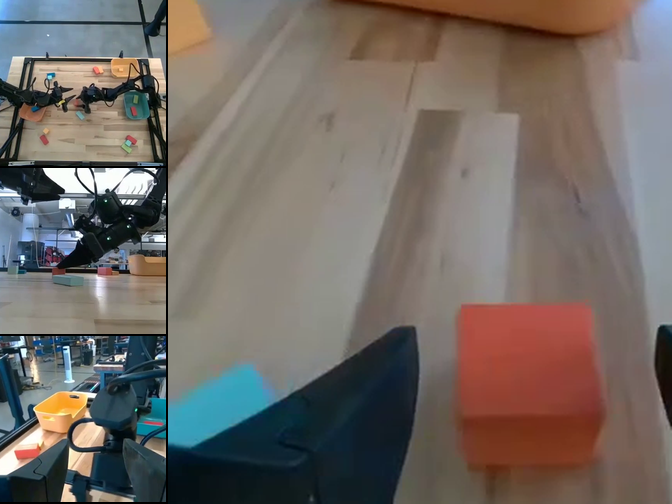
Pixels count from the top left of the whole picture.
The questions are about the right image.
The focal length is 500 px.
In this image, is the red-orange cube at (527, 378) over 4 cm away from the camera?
Yes.

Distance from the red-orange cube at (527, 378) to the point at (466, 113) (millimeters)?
About 144 mm.

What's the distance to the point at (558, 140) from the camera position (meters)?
About 0.20 m.

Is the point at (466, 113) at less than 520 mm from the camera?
Yes.

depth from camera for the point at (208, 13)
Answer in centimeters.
About 31 cm.

